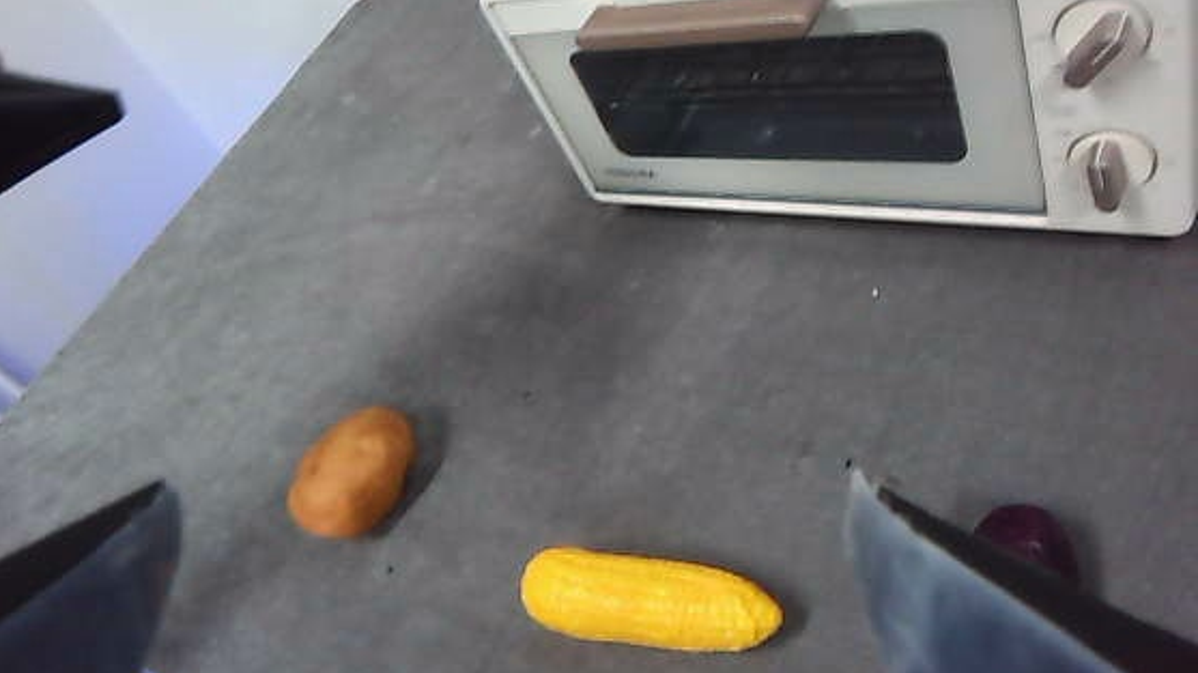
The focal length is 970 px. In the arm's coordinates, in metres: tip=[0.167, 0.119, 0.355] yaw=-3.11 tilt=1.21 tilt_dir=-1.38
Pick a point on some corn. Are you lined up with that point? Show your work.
Corn: at (618, 598)
Going straight down, the gripper lands: below the image
Gap right in the image ≈ -0.078 m
Gap up in the image ≈ 0.169 m
Image right, in the arm's axes = (cos(yaw), sin(yaw)) = (cos(-3.11), sin(-3.11)) = (-1.000, -0.032)
Image up, in the arm's axes = (-sin(yaw), cos(yaw)) = (0.032, -1.000)
Move = gap right · image right + gap up · image up = -0.078 · (-1.000, -0.032) + 0.169 · (0.032, -1.000) = (0.083, -0.167) m
Target = tip + move = (0.167, 0.119) + (0.083, -0.167) = (0.250, -0.048) m
Distance to move = √(0.083² + (-0.167)²) = 0.186 m
Lined up (within 0.02 m)? 0.186 ≥ 0.02, so no
